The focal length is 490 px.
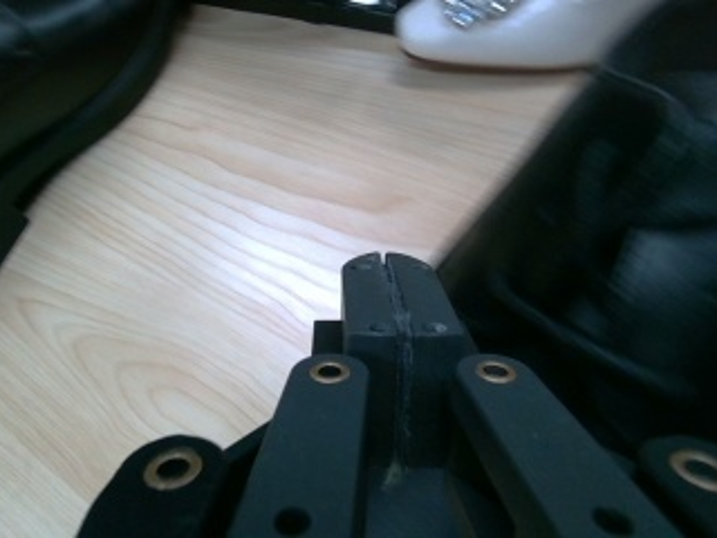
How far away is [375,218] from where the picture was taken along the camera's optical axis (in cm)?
22.5

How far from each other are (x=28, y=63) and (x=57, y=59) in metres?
0.016

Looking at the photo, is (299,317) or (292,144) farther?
(292,144)

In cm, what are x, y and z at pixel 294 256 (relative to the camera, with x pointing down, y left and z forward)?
(-0.6, 2.9, 22.2)

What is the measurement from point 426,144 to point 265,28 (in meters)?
0.151

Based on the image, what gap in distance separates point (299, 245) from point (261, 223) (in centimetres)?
2.5

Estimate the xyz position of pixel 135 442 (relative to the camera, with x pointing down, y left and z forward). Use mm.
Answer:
(70, 90, 193)

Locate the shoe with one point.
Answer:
(653, 225)

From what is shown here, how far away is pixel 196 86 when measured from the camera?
0.973ft

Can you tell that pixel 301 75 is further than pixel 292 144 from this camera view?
Yes

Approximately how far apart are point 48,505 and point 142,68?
24.0 cm

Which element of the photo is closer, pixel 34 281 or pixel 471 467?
pixel 471 467

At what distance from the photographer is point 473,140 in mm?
237

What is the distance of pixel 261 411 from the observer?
0.190 m

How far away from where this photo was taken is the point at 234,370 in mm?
201

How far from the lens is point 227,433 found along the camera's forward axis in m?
0.188

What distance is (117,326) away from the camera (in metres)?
0.222

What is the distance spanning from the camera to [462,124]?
243 mm
